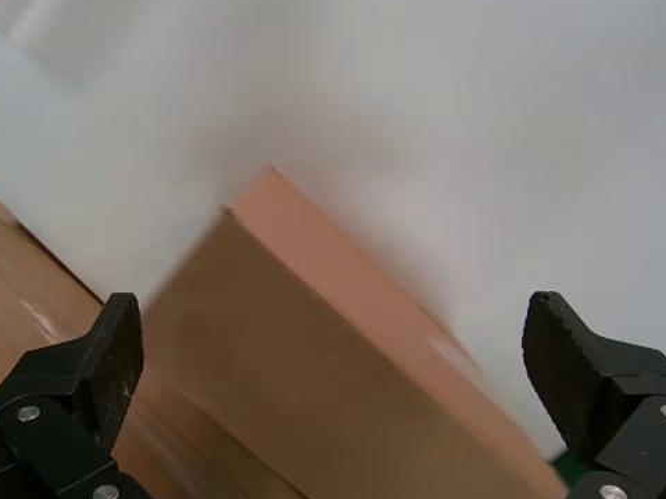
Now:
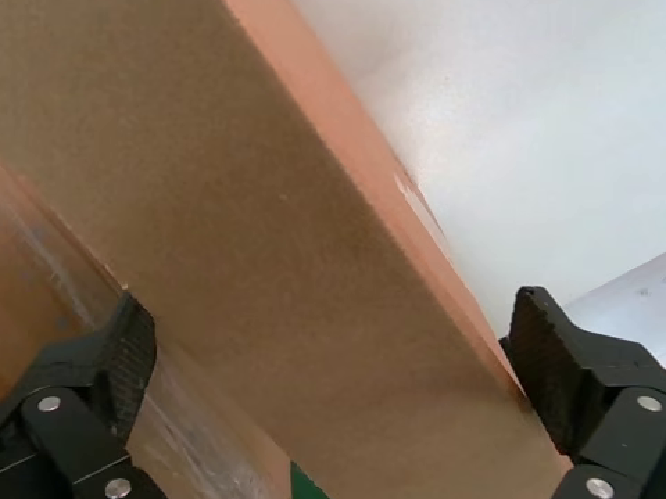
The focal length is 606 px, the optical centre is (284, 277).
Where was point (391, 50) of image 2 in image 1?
[405, 233]
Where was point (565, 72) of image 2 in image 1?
[550, 223]
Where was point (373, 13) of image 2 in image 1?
[385, 209]
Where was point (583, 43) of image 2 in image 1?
[559, 199]
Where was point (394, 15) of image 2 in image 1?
[402, 208]
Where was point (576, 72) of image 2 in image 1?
[560, 221]
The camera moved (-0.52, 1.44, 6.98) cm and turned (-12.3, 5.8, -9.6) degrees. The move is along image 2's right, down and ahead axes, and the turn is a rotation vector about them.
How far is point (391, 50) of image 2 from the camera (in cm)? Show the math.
In image 1: (405, 233)
Lens distortion: small
Corrected for the turn = (405, 233) rotated by (12.3, -5.8, 9.6) degrees = (362, 117)
Parallax in y = 117 - 50 = 67 px
Pixels from centre = 117 - 277 = -160 px
Depth = (focal length * move down - pixels from centre * move ahead) / parallax = (606 * 1.44 - (-160) * 6.98) / 67 = (872.64 - (-1116.8)) / 67 = 1989.44 / 67 = 29.7 cm
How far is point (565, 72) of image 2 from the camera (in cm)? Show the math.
In image 1: (550, 223)
Lens distortion: small
Corrected for the turn = (550, 223) rotated by (12.3, -5.8, 9.6) degrees = (504, 133)
Parallax in x = 504 - 565 = -61 px
Pixels from centre = 504 - 284 = 220 px
Depth = (focal length * move right - pixels from centre * move ahead) / parallax = (606 * (-0.52) - 220 * 6.98) / (-61) = (-315.12 - 1535.6) / (-61) = -1850.72 / (-61) = 30.3 cm
